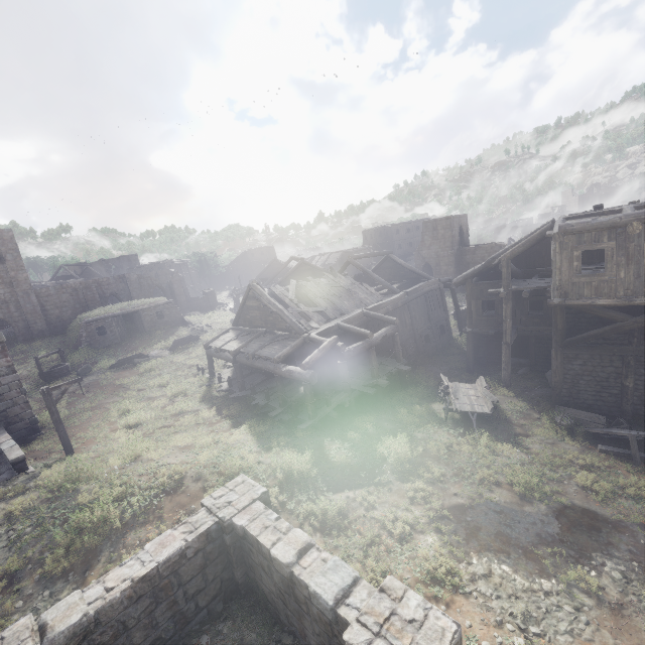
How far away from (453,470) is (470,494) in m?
1.31

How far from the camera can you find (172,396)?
69.2 ft

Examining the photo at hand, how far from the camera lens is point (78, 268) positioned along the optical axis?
255ft

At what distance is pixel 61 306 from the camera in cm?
3441

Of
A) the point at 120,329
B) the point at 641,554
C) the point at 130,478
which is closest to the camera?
the point at 641,554

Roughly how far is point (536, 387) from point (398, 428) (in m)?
9.06

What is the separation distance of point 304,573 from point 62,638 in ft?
14.3

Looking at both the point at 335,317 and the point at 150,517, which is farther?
the point at 335,317

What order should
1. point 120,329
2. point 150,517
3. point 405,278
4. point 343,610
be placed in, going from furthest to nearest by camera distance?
point 120,329, point 405,278, point 150,517, point 343,610

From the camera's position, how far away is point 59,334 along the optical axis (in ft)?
112

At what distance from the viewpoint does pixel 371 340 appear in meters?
17.7

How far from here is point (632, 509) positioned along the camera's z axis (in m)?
9.78

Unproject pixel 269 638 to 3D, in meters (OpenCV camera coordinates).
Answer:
(-1.16, 6.93, 7.07)

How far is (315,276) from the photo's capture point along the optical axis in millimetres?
36719

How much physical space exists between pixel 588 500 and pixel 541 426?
4.54 metres

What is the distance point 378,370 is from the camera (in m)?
18.0

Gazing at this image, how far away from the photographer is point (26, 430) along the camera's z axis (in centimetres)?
1678

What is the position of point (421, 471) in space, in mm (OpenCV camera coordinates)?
(3689, 5524, 11984)

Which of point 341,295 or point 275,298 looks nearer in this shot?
point 275,298

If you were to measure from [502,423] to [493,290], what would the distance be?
663cm

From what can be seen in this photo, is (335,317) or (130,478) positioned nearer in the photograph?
(130,478)

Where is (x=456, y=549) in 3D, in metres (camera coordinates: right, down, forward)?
(3.69, 6.29, 8.92)

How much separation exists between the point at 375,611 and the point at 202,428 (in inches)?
532
